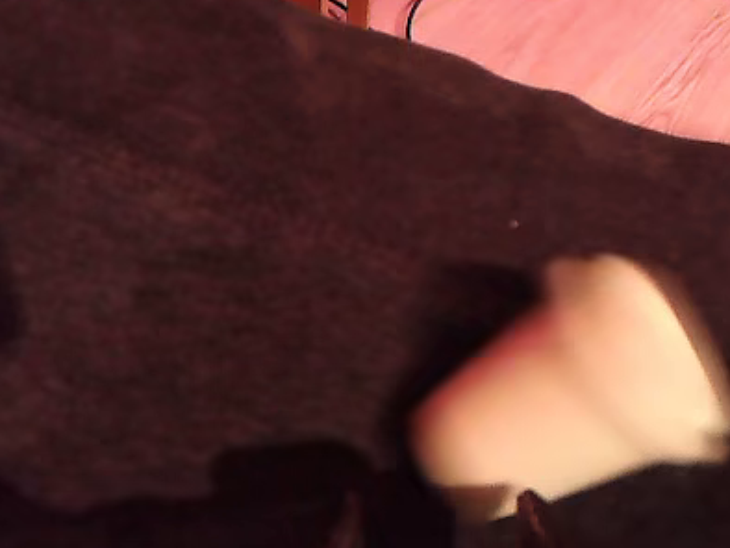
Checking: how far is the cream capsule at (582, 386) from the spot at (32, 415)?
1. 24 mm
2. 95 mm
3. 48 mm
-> 2
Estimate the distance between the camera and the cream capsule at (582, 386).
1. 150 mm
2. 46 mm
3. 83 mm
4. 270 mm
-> 1
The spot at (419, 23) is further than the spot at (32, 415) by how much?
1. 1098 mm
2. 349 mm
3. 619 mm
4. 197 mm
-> 1
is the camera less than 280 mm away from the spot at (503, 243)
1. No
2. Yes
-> 2
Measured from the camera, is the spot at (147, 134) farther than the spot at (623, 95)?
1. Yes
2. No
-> 2
